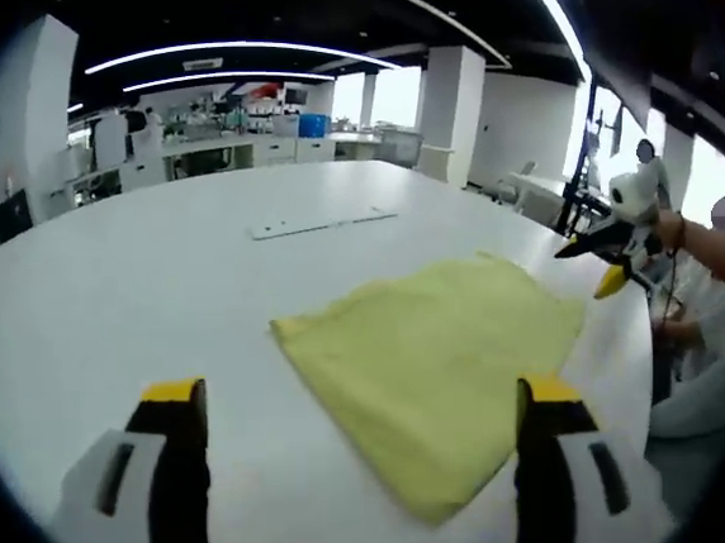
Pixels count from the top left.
The distance between the lens and the yellow cloth at <429, 379> is 0.207 m.
The distance between the lens and the thin pale strip at <322, 220> is 0.479 m.
The distance between the lens and the spot at <179, 225> is 0.418 m.
The distance between the lens and the spot at <327, 310> is 0.270 m.
The distance between the lens and the spot at <249, 160> is 2.131 m.
The distance between the lens and the spot at <478, 314> is 0.286 m.
From the viewpoint of this photo, the spot at <491, 114> is 4.095 m away.
